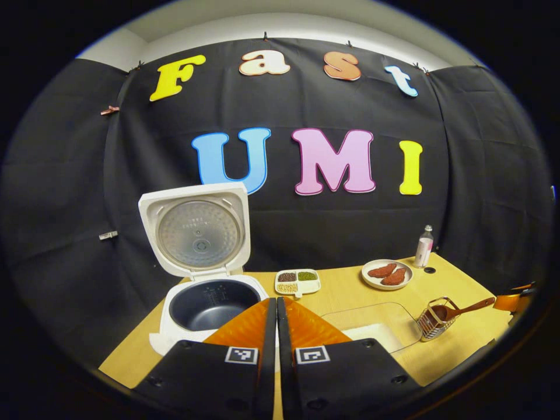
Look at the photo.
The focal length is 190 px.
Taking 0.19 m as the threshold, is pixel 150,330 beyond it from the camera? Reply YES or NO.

YES.

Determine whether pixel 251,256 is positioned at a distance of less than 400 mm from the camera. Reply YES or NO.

NO.

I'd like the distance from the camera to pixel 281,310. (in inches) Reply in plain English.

The z-distance from the camera to pixel 281,310 is 4.3 in.

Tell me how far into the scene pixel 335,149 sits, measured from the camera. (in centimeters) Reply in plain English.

Pixel 335,149 has a depth from the camera of 71.0 cm.

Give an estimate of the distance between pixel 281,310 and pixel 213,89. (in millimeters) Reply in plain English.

Pixel 281,310 and pixel 213,89 are 946 mm apart.

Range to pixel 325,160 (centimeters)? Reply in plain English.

In this image, the depth of pixel 325,160 is roughly 72.2 cm.

